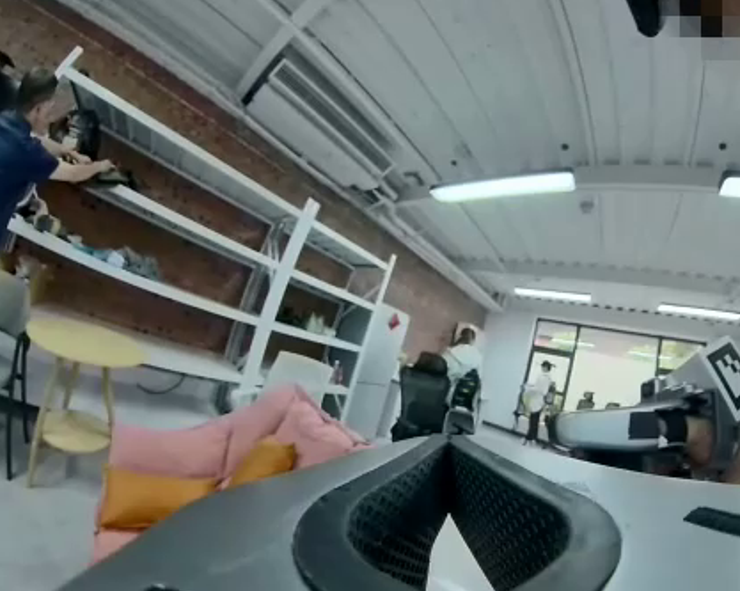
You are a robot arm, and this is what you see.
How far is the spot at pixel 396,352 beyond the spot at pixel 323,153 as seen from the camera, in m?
Approx. 0.59 meters
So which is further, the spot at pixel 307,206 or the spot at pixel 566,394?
The spot at pixel 566,394
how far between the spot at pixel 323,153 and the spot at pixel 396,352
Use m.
Approx. 2.18 meters
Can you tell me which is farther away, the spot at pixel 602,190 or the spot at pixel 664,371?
The spot at pixel 664,371
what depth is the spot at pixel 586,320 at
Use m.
Approx. 4.12 meters
